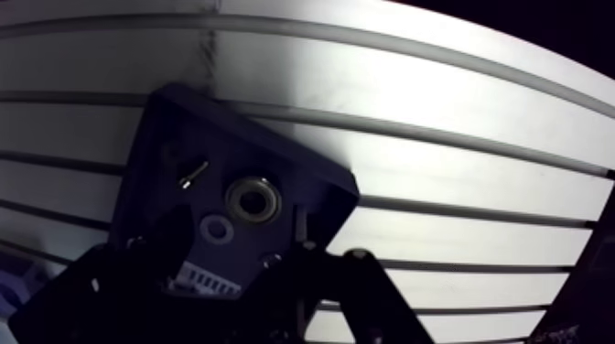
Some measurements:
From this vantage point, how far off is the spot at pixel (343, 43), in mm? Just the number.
181
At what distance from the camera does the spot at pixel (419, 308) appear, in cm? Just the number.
27.5
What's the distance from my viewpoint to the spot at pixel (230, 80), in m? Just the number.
0.190
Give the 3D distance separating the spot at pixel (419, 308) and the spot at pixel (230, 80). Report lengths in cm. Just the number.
23.4
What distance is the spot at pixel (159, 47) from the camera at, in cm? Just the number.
18.1
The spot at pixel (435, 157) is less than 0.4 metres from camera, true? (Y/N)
Y
